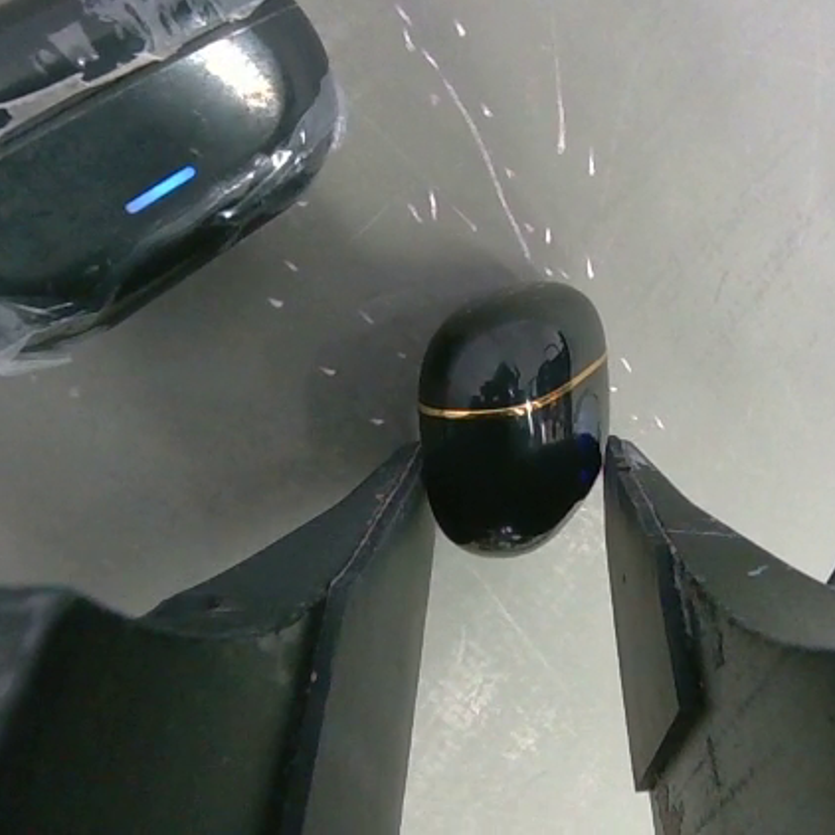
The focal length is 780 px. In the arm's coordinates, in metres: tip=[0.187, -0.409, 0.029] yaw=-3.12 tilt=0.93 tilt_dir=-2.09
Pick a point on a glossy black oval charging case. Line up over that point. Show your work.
Glossy black oval charging case: at (507, 404)
Where the gripper would land: (517, 460)
Offset right in the image ≈ -0.017 m
Offset up in the image ≈ 0.015 m
Image right, in the arm's axes = (cos(yaw), sin(yaw)) = (cos(-3.12), sin(-3.12)) = (-1.000, -0.022)
Image up, in the arm's axes = (-sin(yaw), cos(yaw)) = (0.022, -1.000)
Move = offset right · image right + offset up · image up = -0.017 · (-1.000, -0.022) + 0.015 · (0.022, -1.000) = (0.017, -0.015) m
New position = tip + move = (0.187, -0.409) + (0.017, -0.015) = (0.204, -0.424) m
Distance to move = √(0.017² + (-0.015)²) = 0.023 m
Lined up to begin with (within 0.02 m)? 0.023 ≥ 0.02, so no
